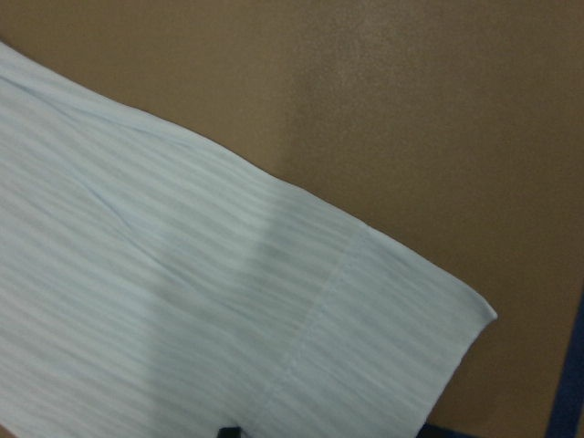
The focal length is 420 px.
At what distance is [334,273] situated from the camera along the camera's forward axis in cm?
14.8

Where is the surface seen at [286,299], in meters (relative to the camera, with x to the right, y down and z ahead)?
(-0.002, 0.029, 0.148)

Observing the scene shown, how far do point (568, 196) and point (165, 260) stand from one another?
143 millimetres

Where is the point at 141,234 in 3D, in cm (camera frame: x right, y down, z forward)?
(-5.4, 0.6, 14.9)

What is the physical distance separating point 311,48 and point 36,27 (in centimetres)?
10.0

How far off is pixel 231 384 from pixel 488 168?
0.384 feet

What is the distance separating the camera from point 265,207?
149 millimetres

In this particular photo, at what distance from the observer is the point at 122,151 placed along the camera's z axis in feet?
0.493

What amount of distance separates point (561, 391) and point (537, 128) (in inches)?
3.63

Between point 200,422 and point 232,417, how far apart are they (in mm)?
11

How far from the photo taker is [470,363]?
0.146m

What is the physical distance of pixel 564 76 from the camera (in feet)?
0.487

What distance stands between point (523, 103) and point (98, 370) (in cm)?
17.6

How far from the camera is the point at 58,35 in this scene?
0.152 metres

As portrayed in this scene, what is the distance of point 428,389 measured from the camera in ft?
0.477

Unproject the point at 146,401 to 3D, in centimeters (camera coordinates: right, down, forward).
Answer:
(-5.1, 6.3, 14.6)

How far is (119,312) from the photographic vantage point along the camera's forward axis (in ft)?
0.488

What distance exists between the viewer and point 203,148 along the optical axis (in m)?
0.150
